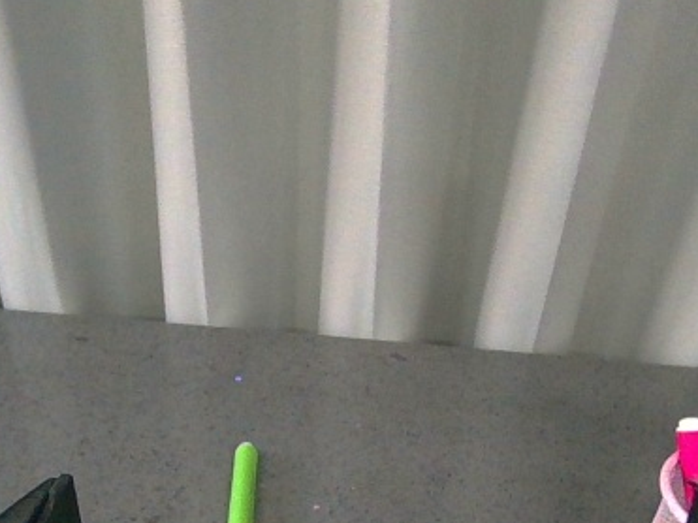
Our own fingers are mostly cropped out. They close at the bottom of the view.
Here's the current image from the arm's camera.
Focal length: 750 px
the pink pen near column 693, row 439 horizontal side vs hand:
Right
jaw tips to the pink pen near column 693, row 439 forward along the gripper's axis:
20.4 centimetres
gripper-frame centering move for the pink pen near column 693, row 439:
Right 17.2 centimetres, down 14.1 centimetres
